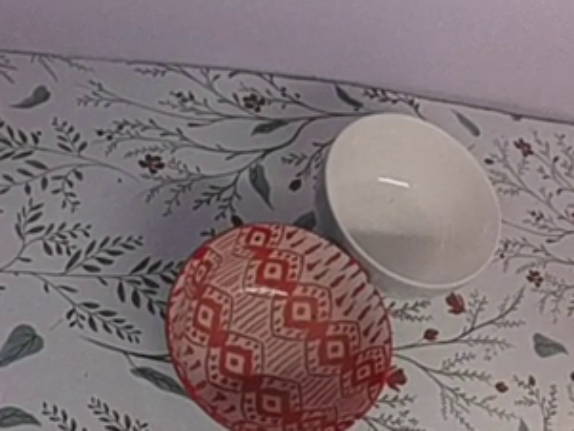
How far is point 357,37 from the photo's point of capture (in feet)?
1.493

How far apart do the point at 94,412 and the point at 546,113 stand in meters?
0.461

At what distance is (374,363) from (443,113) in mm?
256

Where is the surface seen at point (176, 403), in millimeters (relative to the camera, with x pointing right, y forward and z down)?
(-60, 337, 101)

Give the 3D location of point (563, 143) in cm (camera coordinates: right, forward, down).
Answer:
(25.0, 55.2, -6.7)

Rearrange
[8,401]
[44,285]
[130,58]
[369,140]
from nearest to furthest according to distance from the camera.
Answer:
[8,401] → [44,285] → [369,140] → [130,58]

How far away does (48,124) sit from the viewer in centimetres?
39.6

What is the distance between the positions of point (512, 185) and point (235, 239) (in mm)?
266

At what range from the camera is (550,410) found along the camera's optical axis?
0.408 meters

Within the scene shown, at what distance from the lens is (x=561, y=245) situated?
0.488 metres

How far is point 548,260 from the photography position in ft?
1.556

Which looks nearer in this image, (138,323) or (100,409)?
(100,409)

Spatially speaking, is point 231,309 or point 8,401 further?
point 231,309

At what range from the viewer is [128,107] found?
0.422 metres

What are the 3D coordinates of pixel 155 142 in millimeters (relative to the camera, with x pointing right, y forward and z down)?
(-85, 415, -48)

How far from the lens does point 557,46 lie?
481 mm

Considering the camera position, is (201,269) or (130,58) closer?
(201,269)

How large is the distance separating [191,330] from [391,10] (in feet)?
0.846

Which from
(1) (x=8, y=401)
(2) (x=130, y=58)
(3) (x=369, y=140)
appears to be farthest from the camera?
(2) (x=130, y=58)

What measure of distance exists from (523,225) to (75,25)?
35.9 cm

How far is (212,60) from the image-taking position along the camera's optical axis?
45.6cm

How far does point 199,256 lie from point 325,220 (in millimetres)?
77

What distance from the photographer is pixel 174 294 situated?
1.012 ft
